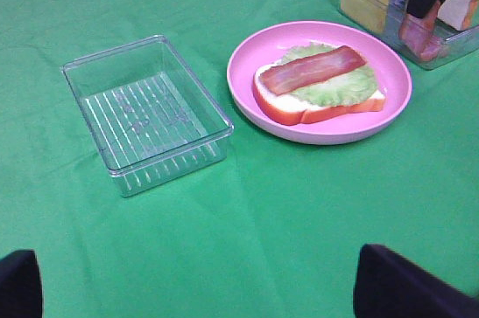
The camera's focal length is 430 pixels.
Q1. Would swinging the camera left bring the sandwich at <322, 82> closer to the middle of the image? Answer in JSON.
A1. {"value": "no"}

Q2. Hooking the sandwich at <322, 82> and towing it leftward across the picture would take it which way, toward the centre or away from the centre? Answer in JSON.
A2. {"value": "toward the centre"}

